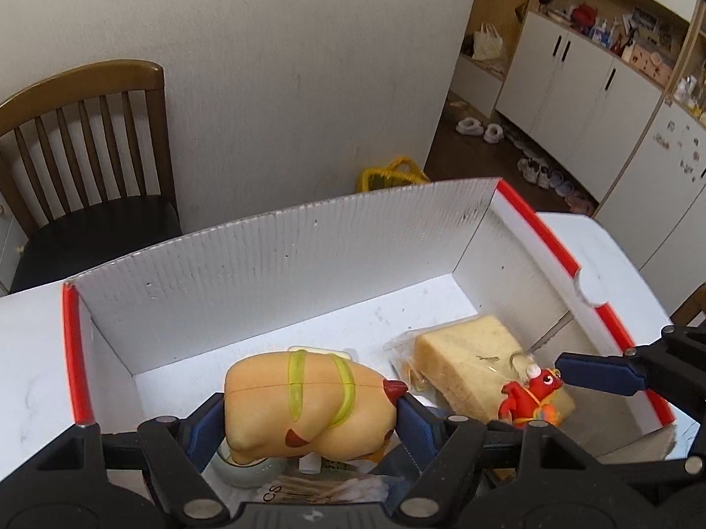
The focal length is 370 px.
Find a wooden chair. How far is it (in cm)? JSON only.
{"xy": [84, 180], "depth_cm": 75.3}
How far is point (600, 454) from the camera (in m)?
0.188
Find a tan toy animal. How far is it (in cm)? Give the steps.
Pixel: (306, 387)
Edges: (225, 407), (395, 402)
Size in pixels = √((395 − 225)² + (407 − 402)²) = 170 px
Real size ≈ 6.5 cm
Distance = focal length × real size ÷ size in pixels = 370 × 6.5 ÷ 170 = 14.1 cm
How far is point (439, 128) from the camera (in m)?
2.078
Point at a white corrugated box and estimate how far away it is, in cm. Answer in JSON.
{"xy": [266, 259], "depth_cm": 20.4}
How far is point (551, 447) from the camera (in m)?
0.079
